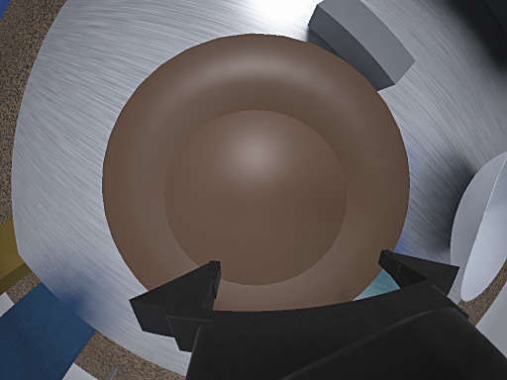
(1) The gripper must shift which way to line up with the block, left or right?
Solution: right
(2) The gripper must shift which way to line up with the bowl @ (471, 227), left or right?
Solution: right
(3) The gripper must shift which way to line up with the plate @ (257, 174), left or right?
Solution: left
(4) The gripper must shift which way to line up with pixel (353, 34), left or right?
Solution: right
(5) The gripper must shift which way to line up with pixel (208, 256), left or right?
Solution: left
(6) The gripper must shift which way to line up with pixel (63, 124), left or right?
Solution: left
